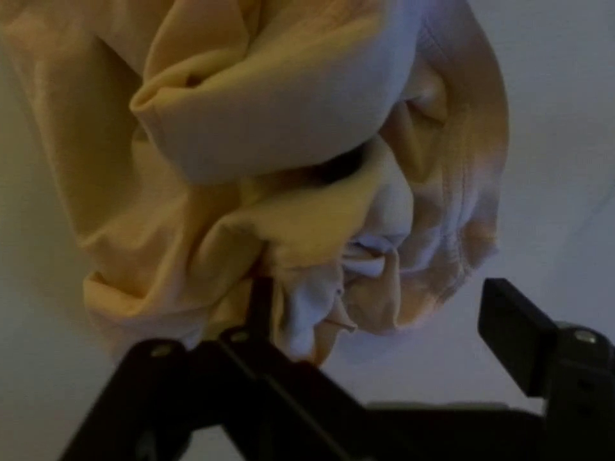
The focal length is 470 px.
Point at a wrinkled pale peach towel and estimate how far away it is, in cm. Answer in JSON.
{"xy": [203, 97], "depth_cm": 13.6}
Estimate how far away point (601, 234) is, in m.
0.214
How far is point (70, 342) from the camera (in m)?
0.271
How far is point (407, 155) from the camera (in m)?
0.186
